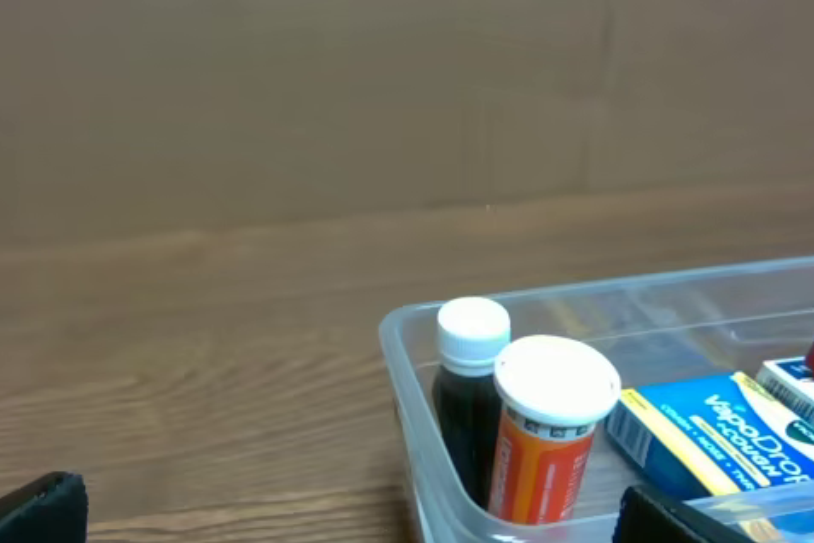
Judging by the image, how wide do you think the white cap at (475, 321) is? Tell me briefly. Measured across, the white cap at (475, 321) comes to 0.028 m.
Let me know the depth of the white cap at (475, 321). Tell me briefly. From the viewpoint of this photo, the white cap at (475, 321) is 0.221 m away.
